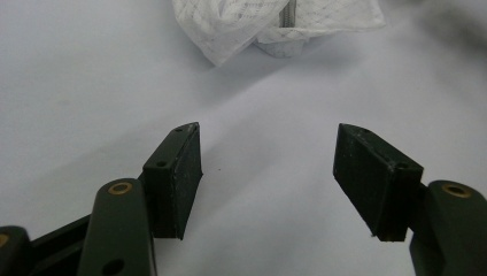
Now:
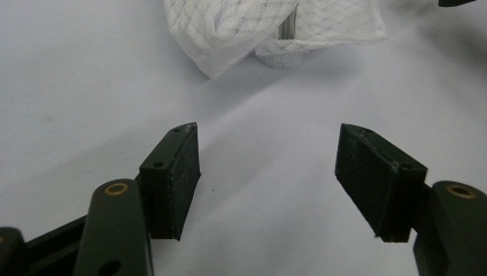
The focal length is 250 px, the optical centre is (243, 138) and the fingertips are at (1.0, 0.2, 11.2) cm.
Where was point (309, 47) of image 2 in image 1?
[309, 35]
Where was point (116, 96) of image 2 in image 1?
[126, 84]
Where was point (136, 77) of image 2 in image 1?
[144, 66]
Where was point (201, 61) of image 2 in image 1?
[206, 47]
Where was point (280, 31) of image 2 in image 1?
[281, 19]
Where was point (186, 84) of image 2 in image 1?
[192, 72]
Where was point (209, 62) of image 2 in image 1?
[214, 48]
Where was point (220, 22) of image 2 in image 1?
[224, 8]
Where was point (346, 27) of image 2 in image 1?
[344, 14]
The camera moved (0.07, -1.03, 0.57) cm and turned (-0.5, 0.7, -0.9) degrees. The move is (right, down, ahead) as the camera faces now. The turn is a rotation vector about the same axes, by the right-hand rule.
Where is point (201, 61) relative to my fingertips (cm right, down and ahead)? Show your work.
Same point in image 1: (206, 47)
Lens distortion: small
Corrected for the turn = (206, 47) rotated by (0.5, -0.7, 0.9) degrees = (204, 44)
Disparity in y = 44 - 61 = -17 px
Pixels from centre = 44 - 138 = -94 px
Depth = (focal length * move down - pixels from centre * move ahead) / disparity = (250 * (-1.03) - (-94) * 0.57) / (-17) = (-257.5 - (-53.58)) / (-17) = -203.92 / (-17) = 12.0 cm
Right of the camera = (x - centre x) * depth / focal length = (201 - 243) * 12.0 / 250 = -2.0 cm
Down from the camera = (y - centre y) * depth / focal length = (61 - 138) * 12.0 / 250 = -3.7 cm
From the fingertips = (right, down, depth) - fingertips = (-2.0, -3.7, 12.0) - (1.0, 0.2, 11.2) = (-3.0, -3.9, 0.8) cm
Between the fingers? no
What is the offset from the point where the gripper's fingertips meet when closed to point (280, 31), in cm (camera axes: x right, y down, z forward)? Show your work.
Same point in image 1: (281, 19)
Lens distortion: small
Corrected for the turn = (281, 19) rotated by (0.5, -0.7, 0.9) degrees = (280, 17)
Disparity in y = 17 - 31 = -14 px
Pixels from centre = 17 - 138 = -121 px
Depth = (focal length * move down - pixels from centre * move ahead) / disparity = (250 * (-1.03) - (-121) * 0.57) / (-14) = (-257.5 - (-68.97)) / (-14) = -188.53 / (-14) = 13.5 cm
Right of the camera = (x - centre x) * depth / focal length = (280 - 243) * 13.5 / 250 = 2.0 cm
Down from the camera = (y - centre y) * depth / focal length = (31 - 138) * 13.5 / 250 = -5.8 cm
From the fingertips = (right, down, depth) - fingertips = (2.0, -5.8, 13.5) - (1.0, 0.2, 11.2) = (1.0, -6.0, 2.3) cm
Between the fingers? no
